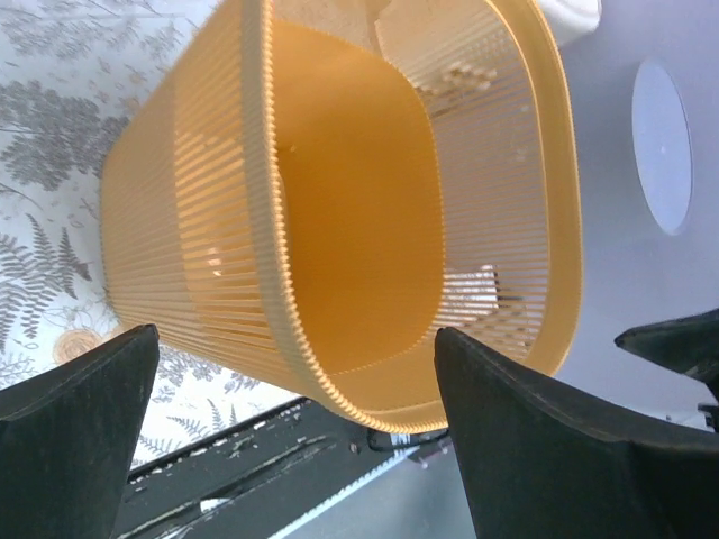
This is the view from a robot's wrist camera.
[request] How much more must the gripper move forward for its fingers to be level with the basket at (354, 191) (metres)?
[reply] 0.274 m.
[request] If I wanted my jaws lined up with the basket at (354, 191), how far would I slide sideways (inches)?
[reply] About 1.9 in right.
